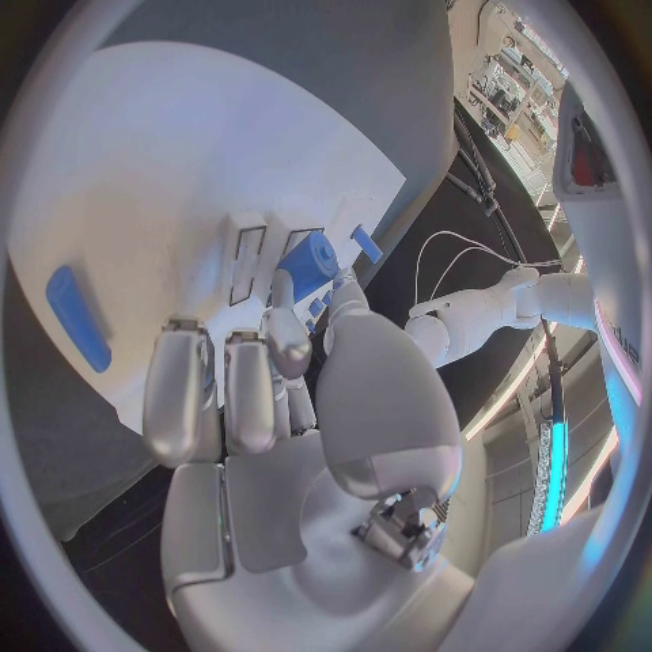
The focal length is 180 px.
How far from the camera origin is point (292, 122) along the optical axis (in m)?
0.074

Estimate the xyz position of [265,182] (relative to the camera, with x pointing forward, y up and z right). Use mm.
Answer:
(90, 66, -31)

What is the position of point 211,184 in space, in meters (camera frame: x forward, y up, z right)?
(0.067, 0.053, -0.051)

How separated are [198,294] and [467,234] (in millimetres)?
779

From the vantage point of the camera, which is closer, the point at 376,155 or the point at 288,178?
the point at 288,178

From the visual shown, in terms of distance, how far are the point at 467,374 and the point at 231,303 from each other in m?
1.135

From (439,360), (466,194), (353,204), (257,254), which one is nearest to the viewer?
(257,254)

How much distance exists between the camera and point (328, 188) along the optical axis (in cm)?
13.4

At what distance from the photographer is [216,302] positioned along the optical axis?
0.125 meters

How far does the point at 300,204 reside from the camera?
0.410 feet

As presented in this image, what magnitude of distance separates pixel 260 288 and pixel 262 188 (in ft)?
0.206

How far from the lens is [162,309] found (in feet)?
0.284

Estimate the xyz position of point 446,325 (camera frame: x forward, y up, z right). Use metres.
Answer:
(0.293, 0.000, 0.234)

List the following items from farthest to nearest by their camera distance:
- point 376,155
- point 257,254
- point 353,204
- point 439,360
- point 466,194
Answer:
point 466,194, point 439,360, point 353,204, point 376,155, point 257,254

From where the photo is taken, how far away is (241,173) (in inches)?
2.96

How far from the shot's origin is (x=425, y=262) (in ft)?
2.032

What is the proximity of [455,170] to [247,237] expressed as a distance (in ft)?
2.512

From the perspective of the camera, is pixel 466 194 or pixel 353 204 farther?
pixel 466 194

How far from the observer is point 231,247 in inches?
3.76

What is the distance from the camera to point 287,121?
7.1cm

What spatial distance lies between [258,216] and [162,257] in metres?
0.057

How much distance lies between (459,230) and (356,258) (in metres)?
0.503

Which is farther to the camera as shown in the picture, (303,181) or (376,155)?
(376,155)
